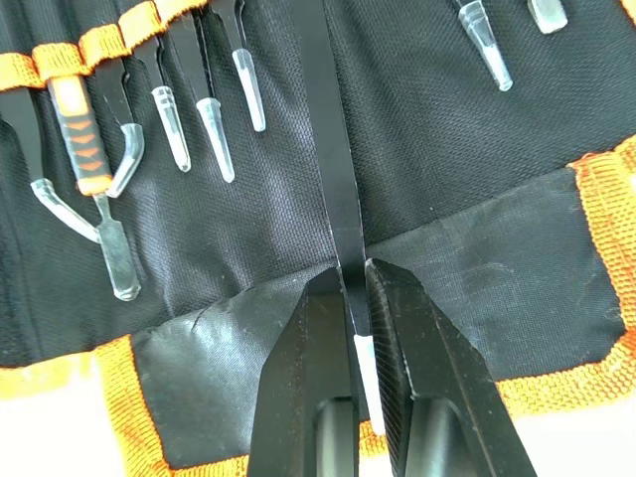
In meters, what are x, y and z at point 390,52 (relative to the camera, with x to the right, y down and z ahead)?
(0.021, -0.054, 0.113)

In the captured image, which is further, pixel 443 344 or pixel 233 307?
pixel 233 307

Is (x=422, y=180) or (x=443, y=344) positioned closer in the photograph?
(x=443, y=344)

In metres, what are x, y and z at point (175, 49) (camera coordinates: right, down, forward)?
(-0.045, -0.060, 0.124)

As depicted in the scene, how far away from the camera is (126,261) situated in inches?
4.86

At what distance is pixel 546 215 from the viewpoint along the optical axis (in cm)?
10.6

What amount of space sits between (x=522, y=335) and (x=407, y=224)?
0.044m

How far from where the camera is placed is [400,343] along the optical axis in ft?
0.217

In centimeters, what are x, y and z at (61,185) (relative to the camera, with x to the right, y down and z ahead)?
(-8.5, -1.7, 12.8)

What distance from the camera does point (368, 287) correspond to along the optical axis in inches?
3.64

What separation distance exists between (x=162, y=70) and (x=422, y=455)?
0.421ft

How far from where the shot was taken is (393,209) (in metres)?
0.112

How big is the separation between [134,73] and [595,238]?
148mm

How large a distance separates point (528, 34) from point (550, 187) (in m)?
0.043

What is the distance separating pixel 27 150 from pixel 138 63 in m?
0.046

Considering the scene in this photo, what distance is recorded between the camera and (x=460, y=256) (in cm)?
11.0

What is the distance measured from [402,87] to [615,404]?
0.103 meters

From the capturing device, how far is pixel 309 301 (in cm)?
7.8

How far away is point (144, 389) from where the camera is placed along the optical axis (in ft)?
0.408

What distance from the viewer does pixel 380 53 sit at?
4.47 inches

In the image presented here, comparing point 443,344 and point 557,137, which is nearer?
point 443,344
